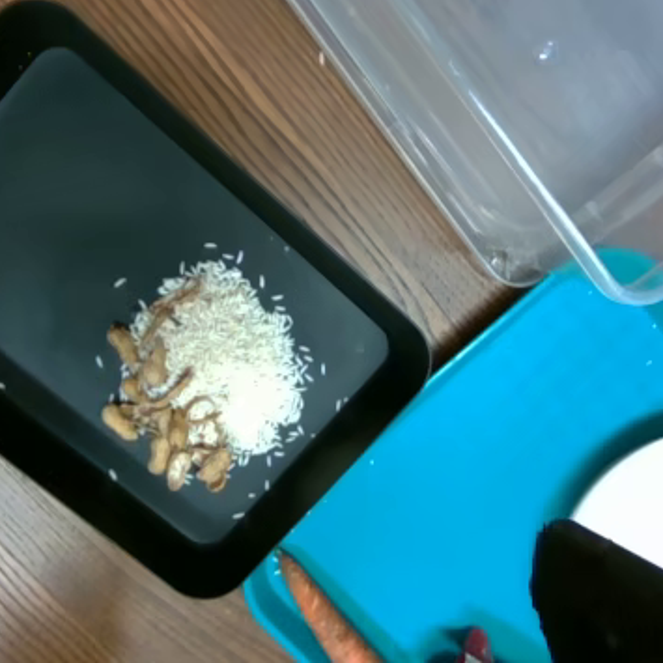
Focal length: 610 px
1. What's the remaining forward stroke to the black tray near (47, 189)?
250 mm.
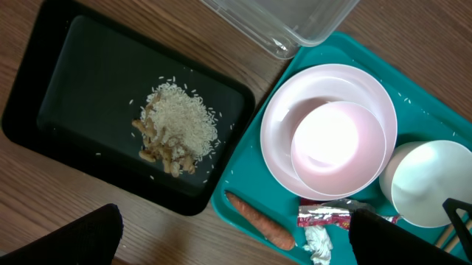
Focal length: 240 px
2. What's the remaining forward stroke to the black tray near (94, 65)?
251 mm.
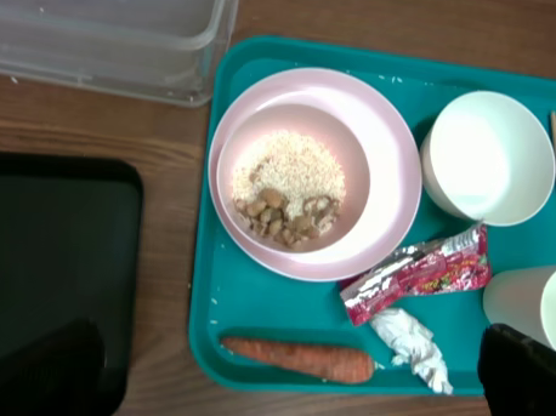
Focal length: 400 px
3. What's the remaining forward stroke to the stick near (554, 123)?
331 mm.
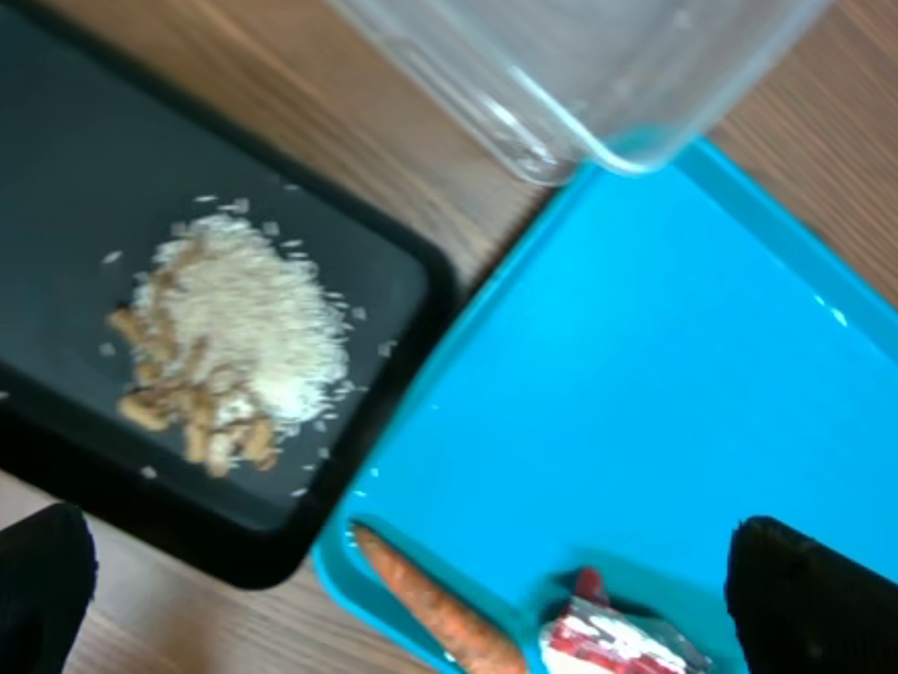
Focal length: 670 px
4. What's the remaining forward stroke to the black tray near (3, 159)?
237 mm.
